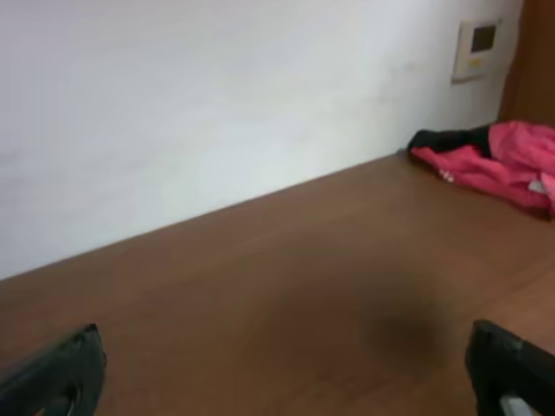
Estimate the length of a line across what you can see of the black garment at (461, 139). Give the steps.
True size ≈ 15.3 cm
Opposite edges: (415, 136), (488, 142)
Size in pixels = √((488 − 415)² + (142 − 136)²) = 73 px
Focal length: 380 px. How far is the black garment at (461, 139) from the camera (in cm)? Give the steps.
Distance = focal length × true size ÷ size in pixels = 380 × 15.3 ÷ 73 = 79.6 cm
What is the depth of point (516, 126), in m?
0.714
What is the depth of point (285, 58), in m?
0.616
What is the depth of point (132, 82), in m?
0.515
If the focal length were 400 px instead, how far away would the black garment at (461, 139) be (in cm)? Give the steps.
Distance = focal length × true size ÷ size in pixels = 400 × 15.3 ÷ 73 = 83.8 cm
